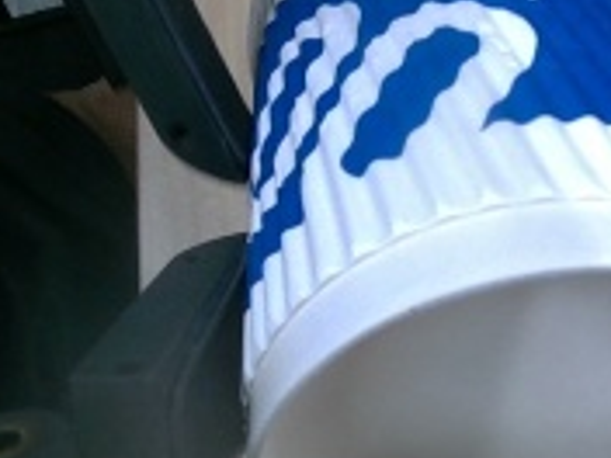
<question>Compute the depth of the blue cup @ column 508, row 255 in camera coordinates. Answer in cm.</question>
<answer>5.1</answer>
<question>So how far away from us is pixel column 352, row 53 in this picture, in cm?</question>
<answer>7.1</answer>
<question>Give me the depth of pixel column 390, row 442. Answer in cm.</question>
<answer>6.7</answer>
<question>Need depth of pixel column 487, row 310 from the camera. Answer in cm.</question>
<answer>5.8</answer>
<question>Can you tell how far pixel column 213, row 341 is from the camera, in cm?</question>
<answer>7.0</answer>
